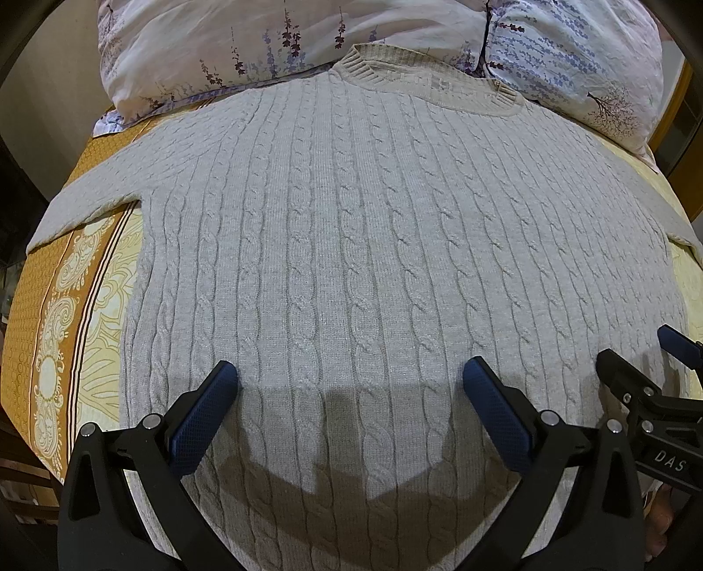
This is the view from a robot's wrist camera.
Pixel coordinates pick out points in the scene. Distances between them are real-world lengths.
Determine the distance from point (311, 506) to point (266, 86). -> 0.363 metres
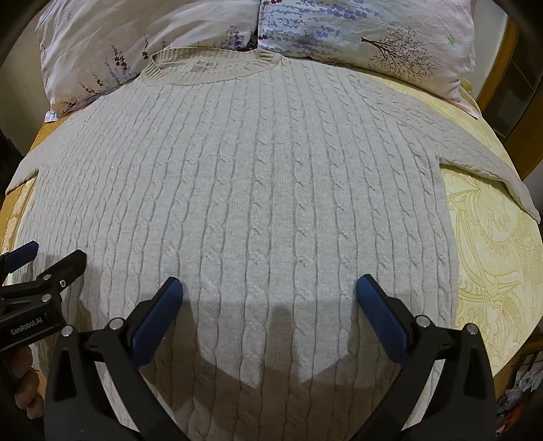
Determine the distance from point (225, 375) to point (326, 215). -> 0.108 metres
